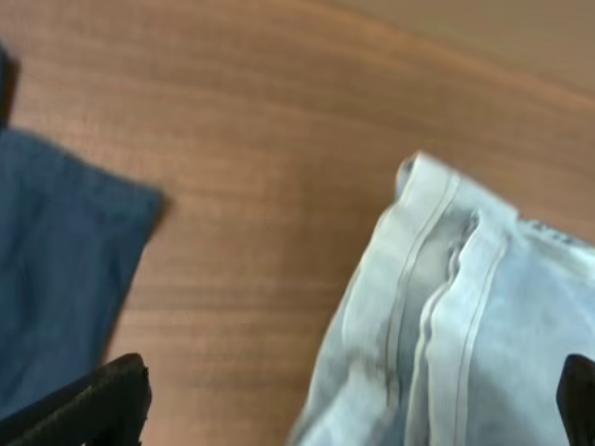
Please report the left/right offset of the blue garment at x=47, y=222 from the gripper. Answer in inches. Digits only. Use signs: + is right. -6.2
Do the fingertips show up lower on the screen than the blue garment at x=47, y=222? yes
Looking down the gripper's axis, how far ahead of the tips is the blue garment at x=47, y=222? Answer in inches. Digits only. 4.7
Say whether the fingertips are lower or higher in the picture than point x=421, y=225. lower
